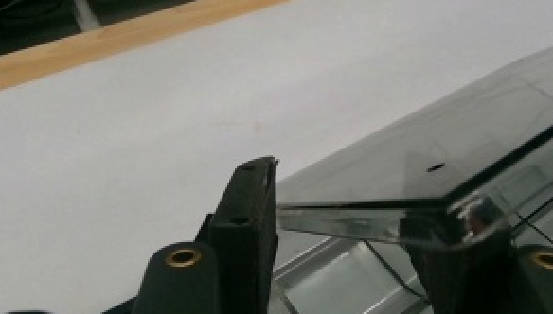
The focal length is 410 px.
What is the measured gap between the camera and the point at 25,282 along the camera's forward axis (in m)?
0.198

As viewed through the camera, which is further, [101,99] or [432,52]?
[432,52]

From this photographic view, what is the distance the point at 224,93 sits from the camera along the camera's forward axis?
11.29 inches

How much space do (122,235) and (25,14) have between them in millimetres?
1746

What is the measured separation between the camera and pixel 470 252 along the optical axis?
0.070 m

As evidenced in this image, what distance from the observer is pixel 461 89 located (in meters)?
0.289

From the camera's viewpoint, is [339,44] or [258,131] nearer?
[258,131]

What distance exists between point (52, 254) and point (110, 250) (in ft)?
0.093

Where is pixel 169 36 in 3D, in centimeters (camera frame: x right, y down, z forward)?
(-8.5, -9.6, 33.7)

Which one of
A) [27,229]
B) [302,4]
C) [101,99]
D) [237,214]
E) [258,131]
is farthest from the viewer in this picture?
[302,4]

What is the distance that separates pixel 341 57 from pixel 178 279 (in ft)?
0.894

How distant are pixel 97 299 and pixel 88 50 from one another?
0.238 metres

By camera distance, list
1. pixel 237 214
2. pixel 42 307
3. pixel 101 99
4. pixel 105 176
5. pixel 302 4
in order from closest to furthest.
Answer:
1. pixel 237 214
2. pixel 42 307
3. pixel 105 176
4. pixel 101 99
5. pixel 302 4

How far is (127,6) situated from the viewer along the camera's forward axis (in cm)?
168.8

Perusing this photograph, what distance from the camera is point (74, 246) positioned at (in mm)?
210

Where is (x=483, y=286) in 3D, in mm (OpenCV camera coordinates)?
(38, 24, 72)

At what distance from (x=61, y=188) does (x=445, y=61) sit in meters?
0.276

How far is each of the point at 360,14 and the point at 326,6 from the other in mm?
31

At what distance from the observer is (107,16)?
163.6 centimetres

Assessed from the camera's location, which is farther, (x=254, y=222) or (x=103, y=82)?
(x=103, y=82)

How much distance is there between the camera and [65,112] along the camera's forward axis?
0.275 meters

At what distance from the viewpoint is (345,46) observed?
32.4cm

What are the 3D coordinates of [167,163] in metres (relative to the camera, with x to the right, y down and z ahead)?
(-0.063, 0.004, 0.245)
